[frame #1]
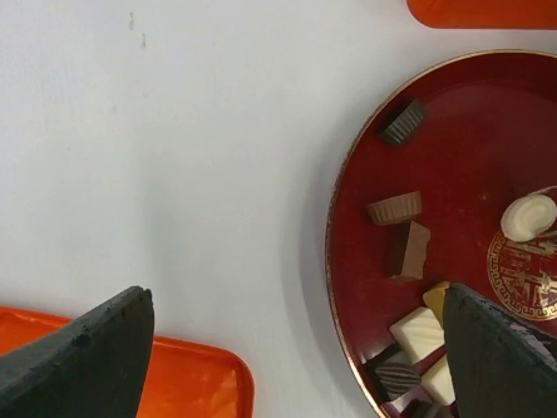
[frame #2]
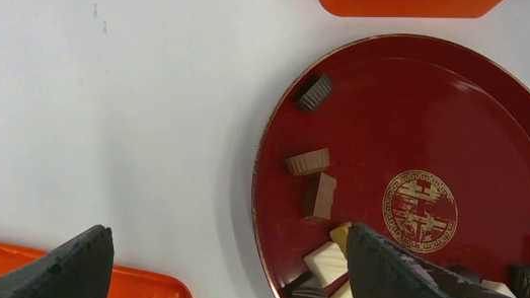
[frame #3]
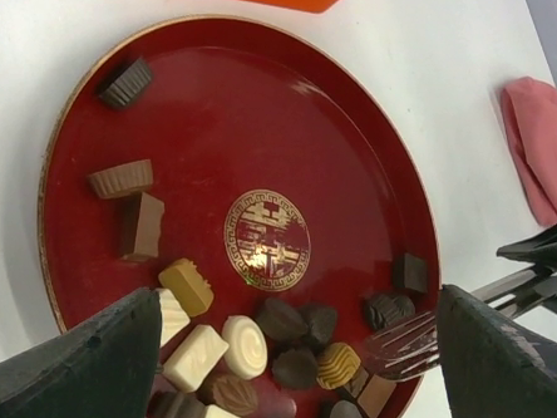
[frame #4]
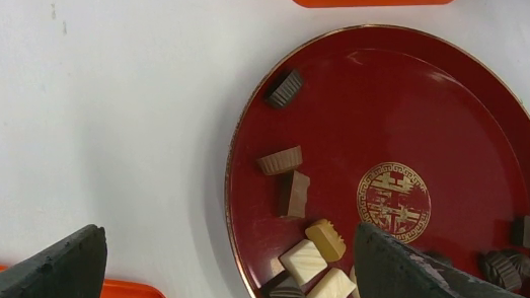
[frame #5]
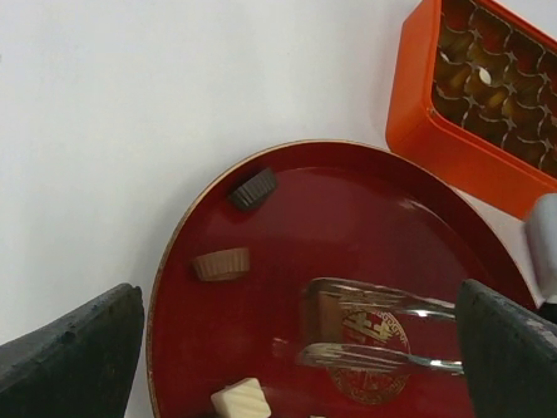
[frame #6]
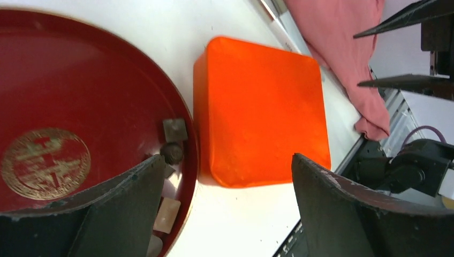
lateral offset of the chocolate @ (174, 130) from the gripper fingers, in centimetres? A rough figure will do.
left by 6
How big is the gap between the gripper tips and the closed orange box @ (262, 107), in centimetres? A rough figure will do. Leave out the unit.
16
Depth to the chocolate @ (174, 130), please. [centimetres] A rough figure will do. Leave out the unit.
28
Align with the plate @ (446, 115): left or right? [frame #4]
right
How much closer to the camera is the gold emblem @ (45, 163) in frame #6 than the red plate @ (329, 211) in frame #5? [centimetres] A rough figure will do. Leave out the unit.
17
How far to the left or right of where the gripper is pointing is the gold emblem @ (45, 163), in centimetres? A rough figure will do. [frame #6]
left by 18
